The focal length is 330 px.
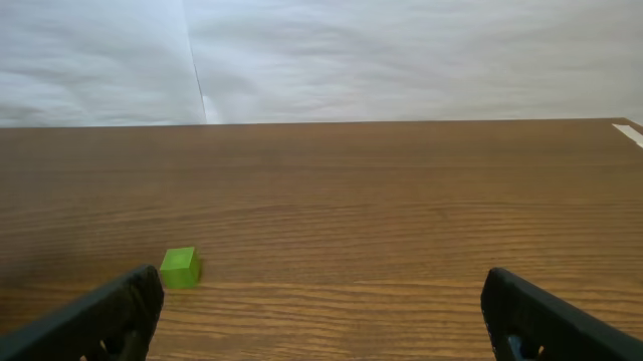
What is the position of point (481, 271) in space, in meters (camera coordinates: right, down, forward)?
(0.157, 0.085, 0.318)

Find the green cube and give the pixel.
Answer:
(180, 268)

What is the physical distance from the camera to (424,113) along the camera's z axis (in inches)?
24.62

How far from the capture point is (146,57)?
57.8cm

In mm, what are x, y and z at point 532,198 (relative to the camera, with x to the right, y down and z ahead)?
(271, 18, 415)

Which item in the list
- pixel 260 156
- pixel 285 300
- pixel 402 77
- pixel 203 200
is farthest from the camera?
pixel 402 77

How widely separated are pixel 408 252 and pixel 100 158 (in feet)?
1.650

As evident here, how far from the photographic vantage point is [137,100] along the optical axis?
624 mm

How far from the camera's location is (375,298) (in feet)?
0.969

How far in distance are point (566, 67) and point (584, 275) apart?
0.429 m

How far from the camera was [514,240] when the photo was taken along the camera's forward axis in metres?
0.353

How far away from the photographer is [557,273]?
314 millimetres

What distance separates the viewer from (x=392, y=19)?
535 millimetres

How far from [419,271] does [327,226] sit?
0.372 feet

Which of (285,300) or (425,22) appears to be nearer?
(285,300)

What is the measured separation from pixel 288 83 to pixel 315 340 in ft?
1.509

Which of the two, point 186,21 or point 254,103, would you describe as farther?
point 254,103

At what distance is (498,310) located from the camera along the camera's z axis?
0.293 ft
